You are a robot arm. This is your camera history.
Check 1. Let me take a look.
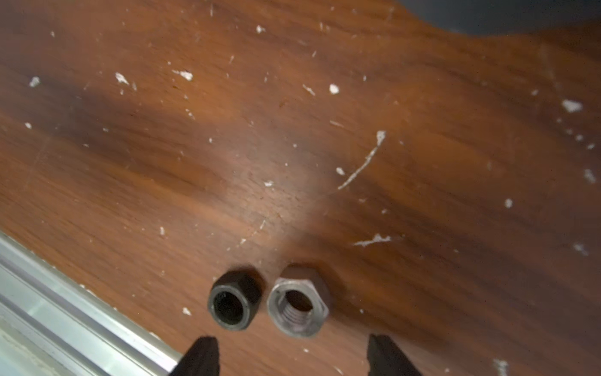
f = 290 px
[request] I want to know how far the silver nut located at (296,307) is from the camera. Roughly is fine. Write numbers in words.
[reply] thirteen centimetres
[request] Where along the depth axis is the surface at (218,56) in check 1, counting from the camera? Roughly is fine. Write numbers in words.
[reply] twelve centimetres
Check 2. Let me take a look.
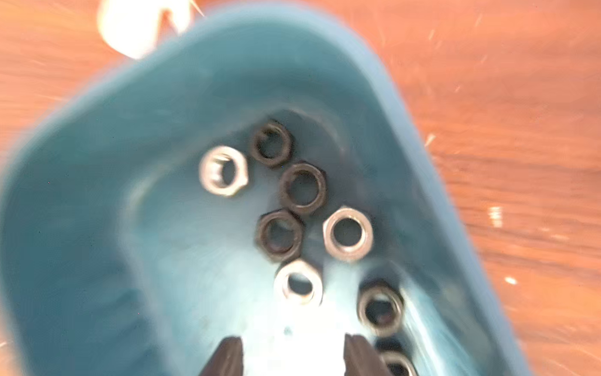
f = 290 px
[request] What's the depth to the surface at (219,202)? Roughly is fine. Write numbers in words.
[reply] seventeen centimetres
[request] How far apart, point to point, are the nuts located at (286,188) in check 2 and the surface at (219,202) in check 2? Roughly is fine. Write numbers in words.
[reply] four centimetres
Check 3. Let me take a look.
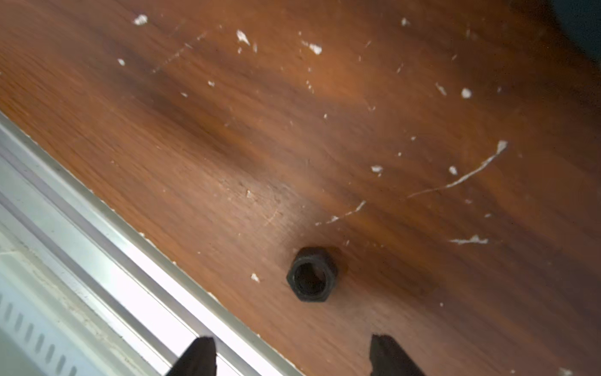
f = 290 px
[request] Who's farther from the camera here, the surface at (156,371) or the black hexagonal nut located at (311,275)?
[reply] the surface at (156,371)
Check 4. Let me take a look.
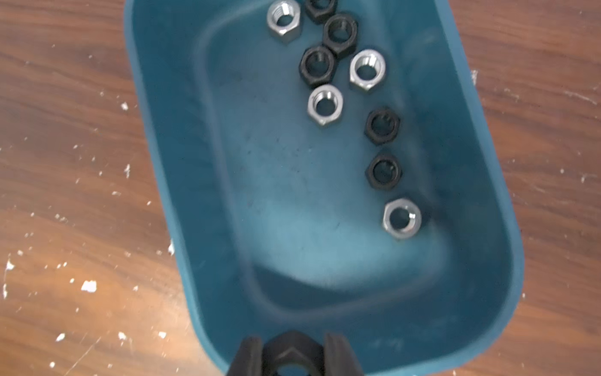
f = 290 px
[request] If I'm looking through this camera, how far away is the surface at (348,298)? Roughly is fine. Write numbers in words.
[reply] twenty centimetres
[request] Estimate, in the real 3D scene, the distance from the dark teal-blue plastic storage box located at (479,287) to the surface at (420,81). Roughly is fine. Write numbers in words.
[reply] eleven centimetres
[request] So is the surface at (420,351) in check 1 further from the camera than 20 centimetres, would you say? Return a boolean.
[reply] false
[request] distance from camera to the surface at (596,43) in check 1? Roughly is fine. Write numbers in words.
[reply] nine centimetres
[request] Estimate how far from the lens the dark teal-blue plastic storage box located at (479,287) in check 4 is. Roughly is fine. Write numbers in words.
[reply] sixteen centimetres
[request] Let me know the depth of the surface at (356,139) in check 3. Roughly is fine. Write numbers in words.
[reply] thirteen centimetres
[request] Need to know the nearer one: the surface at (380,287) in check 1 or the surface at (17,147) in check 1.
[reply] the surface at (380,287) in check 1
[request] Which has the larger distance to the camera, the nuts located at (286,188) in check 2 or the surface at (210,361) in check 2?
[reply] the nuts located at (286,188) in check 2
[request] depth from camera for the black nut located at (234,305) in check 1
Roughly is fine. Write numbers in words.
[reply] thirteen centimetres
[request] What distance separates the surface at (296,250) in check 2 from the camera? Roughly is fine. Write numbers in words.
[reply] fifteen centimetres
